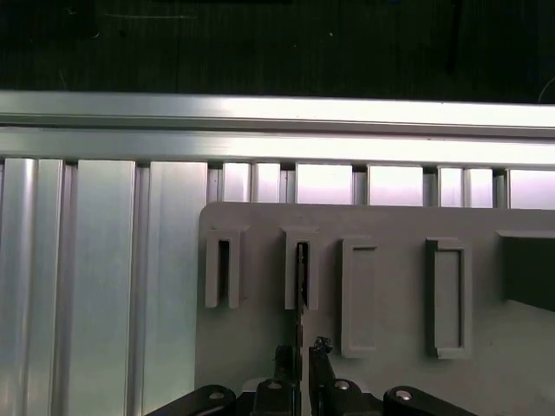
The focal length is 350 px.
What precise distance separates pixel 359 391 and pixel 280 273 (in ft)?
0.25

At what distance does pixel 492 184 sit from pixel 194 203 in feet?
0.55

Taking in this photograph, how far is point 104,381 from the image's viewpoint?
0.595ft

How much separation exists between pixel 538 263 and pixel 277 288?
0.406 ft

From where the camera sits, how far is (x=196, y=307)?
7.14 inches

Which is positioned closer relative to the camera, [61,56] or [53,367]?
[53,367]

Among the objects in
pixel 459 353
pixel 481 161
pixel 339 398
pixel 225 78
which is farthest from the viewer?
pixel 225 78

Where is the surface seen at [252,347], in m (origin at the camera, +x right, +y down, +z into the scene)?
(-0.012, 0.070, 0.177)

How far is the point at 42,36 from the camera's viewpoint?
3.294ft

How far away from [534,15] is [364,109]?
4.177ft

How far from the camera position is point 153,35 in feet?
3.29

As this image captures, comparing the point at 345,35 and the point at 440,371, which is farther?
the point at 345,35

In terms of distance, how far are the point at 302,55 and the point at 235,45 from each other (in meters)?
0.20

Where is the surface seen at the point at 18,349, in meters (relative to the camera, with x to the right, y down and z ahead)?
(-0.137, 0.073, 0.181)

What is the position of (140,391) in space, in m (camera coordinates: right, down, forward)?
(-0.072, 0.096, 0.182)

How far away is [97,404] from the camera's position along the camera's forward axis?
181mm

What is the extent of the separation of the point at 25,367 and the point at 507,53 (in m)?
1.33

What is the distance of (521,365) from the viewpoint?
180mm

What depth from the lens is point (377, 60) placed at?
1019mm

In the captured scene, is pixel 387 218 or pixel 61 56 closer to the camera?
pixel 387 218

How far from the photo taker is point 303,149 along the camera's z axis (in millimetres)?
189

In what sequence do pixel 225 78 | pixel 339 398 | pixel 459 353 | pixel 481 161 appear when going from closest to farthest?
pixel 339 398 → pixel 459 353 → pixel 481 161 → pixel 225 78

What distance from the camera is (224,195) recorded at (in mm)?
187
